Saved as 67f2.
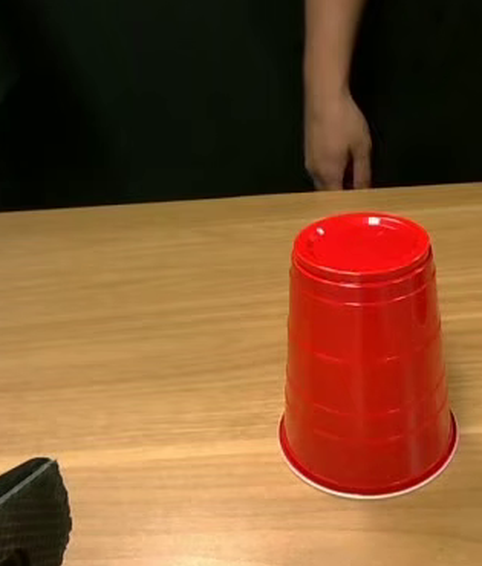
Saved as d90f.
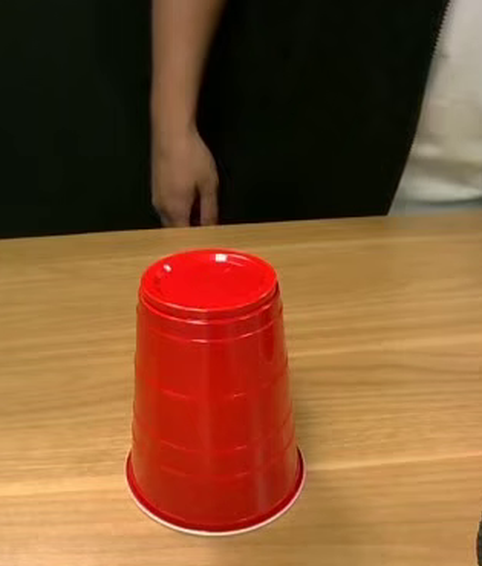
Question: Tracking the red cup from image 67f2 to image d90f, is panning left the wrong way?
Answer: no

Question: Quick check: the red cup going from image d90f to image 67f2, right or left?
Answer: right

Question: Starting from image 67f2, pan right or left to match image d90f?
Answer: right

